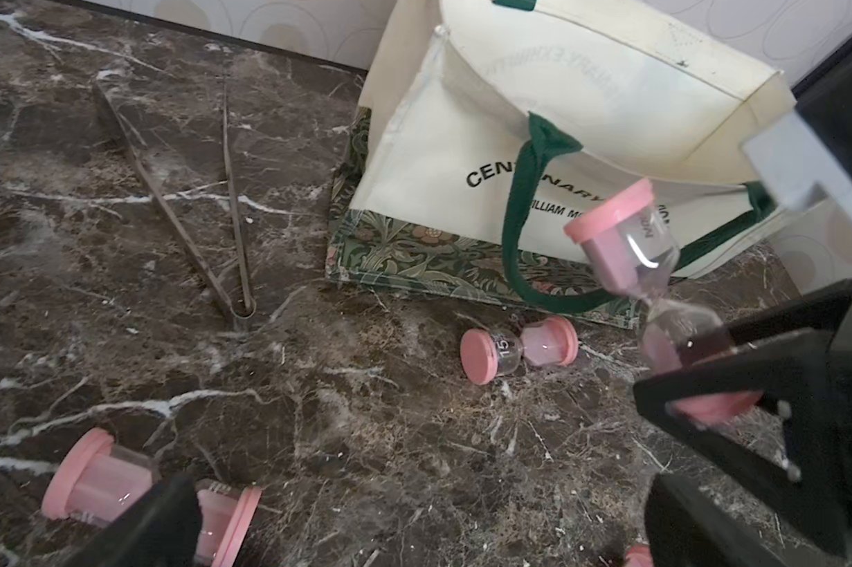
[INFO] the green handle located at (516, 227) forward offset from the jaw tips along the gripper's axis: 207mm
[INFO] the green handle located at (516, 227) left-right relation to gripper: Right
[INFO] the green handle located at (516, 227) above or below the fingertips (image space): Above
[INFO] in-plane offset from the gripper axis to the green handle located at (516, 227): Right by 62mm, then down by 42mm
